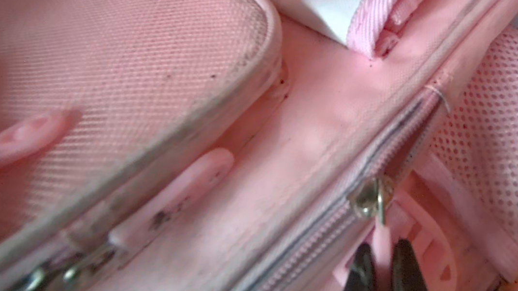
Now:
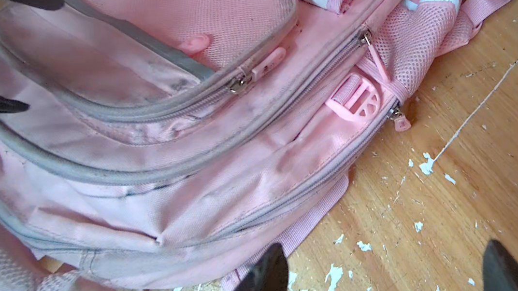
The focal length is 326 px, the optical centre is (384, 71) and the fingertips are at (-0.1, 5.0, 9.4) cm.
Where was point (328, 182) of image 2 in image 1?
out of view
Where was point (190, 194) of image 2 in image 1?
out of view
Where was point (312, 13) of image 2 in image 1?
[319, 54]
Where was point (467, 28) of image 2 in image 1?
out of view
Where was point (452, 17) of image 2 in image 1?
out of view
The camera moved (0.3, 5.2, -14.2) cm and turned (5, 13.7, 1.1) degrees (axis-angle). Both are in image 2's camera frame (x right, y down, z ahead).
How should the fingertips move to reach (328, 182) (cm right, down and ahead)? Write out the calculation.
Match in image 1: out of view, so can't triangulate
Depth by eye ≈ 23.4 cm
Right of the camera ≈ -4.0 cm
Down from the camera ≈ 7.4 cm
From the fingertips = (right, down, depth) − fingertips = (-4.0, 7.4, 23.4) − (-0.1, 5.0, 9.4) = (-3.9, 2.4, 14.0) cm
Between the fingers? no
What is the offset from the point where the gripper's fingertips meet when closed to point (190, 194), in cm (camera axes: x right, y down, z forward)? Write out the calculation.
Match in image 1: out of view, so can't triangulate
Depth by eye ≈ 19.7 cm
Right of the camera ≈ -11.8 cm
Down from the camera ≈ 7.0 cm
From the fingertips = (right, down, depth) − fingertips = (-11.8, 7.0, 19.7) − (-0.1, 5.0, 9.4) = (-11.7, 2.0, 10.3) cm
Between the fingers? no
